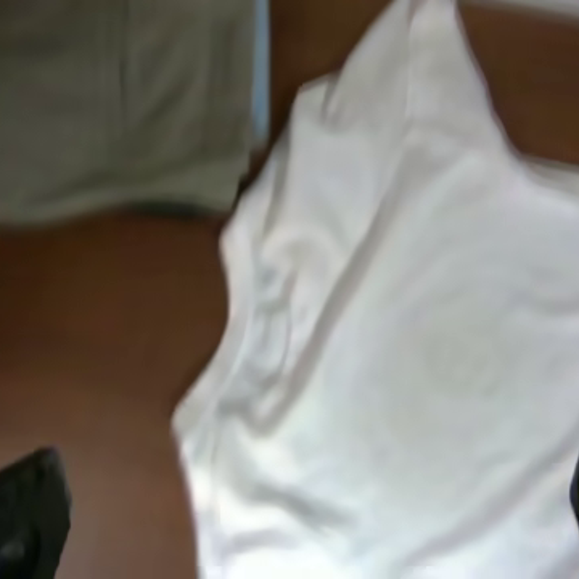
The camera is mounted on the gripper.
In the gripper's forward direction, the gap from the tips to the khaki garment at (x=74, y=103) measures 0.362 m.
